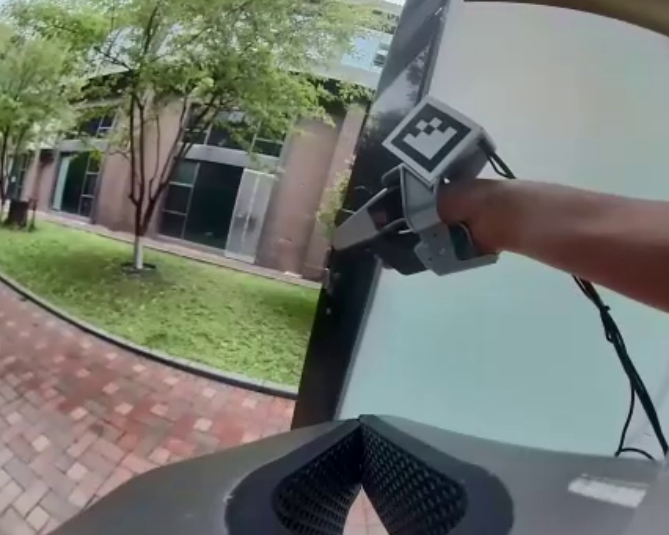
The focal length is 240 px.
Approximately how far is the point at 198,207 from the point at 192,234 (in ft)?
2.68

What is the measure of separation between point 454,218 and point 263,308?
10.831 ft

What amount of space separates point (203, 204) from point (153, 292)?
474.2 centimetres

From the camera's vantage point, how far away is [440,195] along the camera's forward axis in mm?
179

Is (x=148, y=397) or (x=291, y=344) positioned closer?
(x=148, y=397)

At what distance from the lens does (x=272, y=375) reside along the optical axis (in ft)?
5.70

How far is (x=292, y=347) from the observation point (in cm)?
230.0

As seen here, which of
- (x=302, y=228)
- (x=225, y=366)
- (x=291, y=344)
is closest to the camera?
(x=225, y=366)

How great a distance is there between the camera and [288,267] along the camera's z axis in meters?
6.69

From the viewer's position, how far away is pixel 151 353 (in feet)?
5.04

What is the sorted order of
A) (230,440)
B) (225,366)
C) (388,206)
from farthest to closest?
(225,366)
(230,440)
(388,206)

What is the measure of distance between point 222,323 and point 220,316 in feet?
0.75

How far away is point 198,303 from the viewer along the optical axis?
9.131 feet

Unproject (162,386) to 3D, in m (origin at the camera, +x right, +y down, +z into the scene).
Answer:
(-1.167, 0.766, 1.289)

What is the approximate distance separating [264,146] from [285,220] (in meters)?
2.25

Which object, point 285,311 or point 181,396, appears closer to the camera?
point 181,396

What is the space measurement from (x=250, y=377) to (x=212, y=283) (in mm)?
2586

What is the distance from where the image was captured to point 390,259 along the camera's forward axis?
25.5 cm

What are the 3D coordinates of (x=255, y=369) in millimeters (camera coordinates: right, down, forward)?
(-651, 813, 1769)

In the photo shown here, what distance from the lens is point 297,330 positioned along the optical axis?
276.9cm

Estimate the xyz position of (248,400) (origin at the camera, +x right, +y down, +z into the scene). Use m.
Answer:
(-0.591, 0.886, 1.412)

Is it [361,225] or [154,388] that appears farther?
[154,388]

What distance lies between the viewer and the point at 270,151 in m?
6.41
